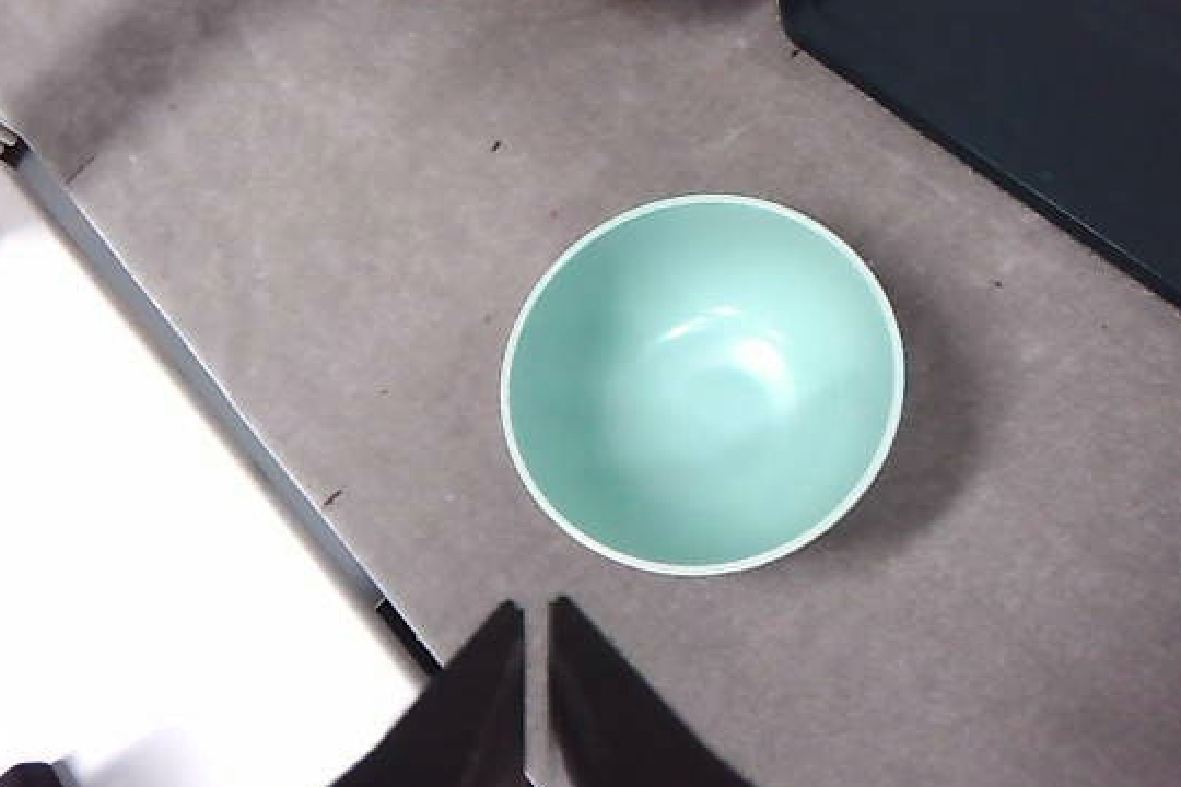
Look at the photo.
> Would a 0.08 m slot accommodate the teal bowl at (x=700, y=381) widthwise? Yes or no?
No.
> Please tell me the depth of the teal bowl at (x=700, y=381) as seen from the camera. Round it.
35 cm.
